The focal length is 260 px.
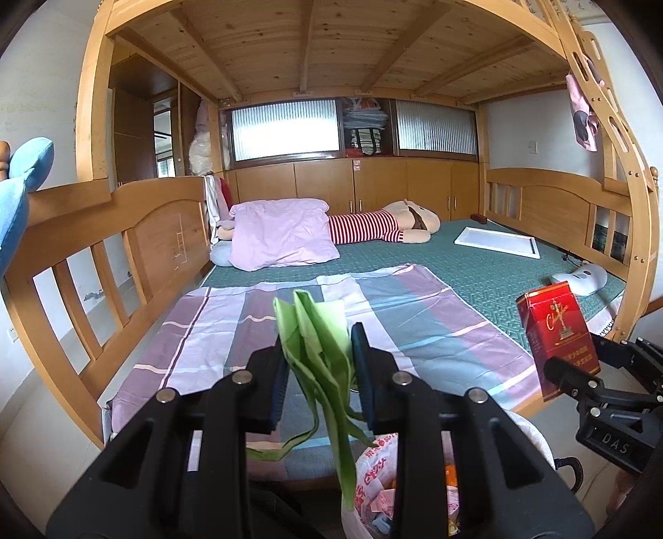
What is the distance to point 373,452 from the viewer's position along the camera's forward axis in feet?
0.900

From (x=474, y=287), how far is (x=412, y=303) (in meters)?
0.272

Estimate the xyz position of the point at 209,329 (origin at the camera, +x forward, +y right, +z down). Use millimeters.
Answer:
(670, -323, 183)

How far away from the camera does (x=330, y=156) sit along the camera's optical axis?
1.612m

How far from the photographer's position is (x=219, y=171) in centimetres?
146.6

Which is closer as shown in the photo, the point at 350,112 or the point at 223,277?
the point at 223,277

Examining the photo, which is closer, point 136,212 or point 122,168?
point 136,212

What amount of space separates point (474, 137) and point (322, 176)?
129.9cm

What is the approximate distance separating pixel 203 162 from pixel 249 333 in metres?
1.339

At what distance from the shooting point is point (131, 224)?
577mm

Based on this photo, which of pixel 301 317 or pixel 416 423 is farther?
pixel 301 317

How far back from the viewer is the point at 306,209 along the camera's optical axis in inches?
51.42

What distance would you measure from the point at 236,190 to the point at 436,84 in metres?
1.445

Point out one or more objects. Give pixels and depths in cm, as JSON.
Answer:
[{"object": "slatted headboard", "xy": [103, 257], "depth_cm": 45.1}, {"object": "crumpled green paper wrapper", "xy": [319, 353], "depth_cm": 10.0}]

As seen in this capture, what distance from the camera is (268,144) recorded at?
1563 mm

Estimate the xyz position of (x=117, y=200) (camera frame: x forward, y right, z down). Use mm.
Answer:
(497, -541, -173)

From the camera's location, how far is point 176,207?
0.889 metres

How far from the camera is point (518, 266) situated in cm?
88.1
